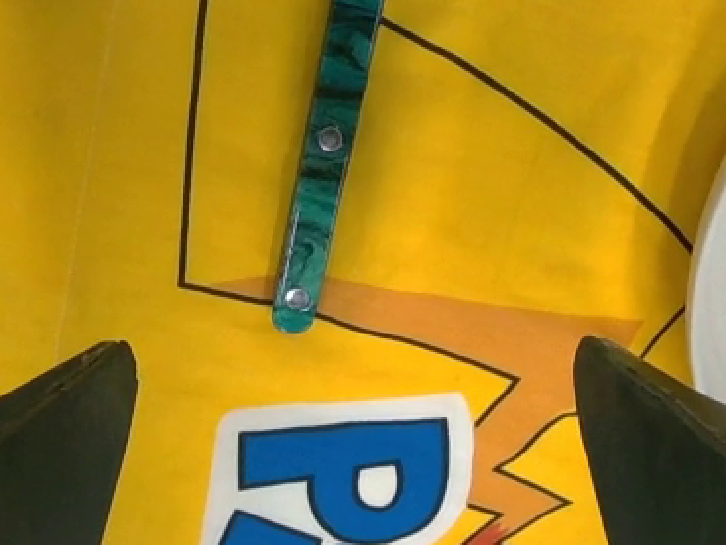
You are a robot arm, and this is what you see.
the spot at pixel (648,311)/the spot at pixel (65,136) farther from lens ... The spot at pixel (648,311).
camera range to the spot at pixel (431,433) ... 24.1 cm.
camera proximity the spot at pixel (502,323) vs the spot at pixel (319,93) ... The spot at pixel (319,93).
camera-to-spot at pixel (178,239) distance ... 20.7 cm.
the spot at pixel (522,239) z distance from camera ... 21.4 cm.
